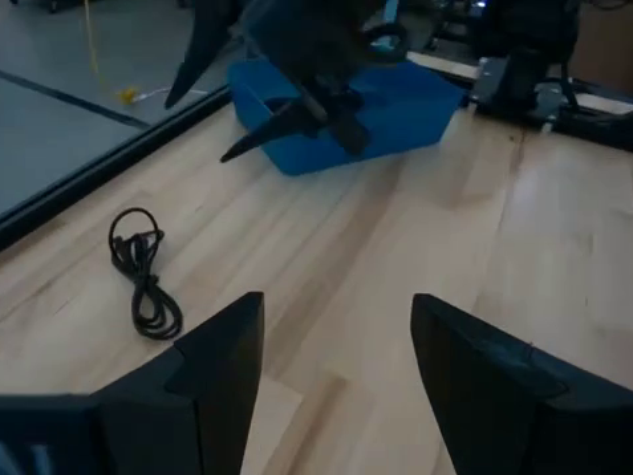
**Question:** Estimate depth: the surface at (457,287). Use centimetres. A rough figure will do.
**Answer:** 39

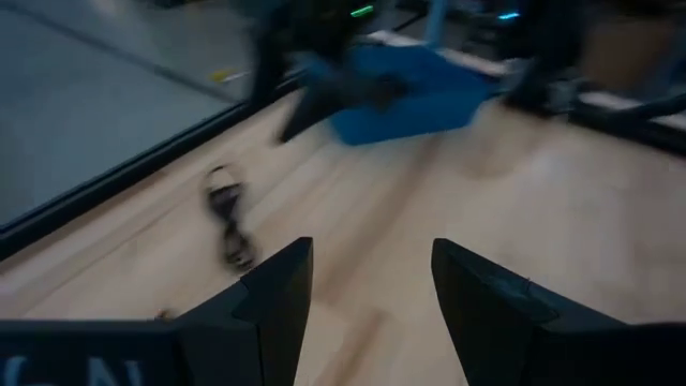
**Question:** Estimate depth: the surface at (480,216). Use centimetres. A rough figure will do.
**Answer:** 42

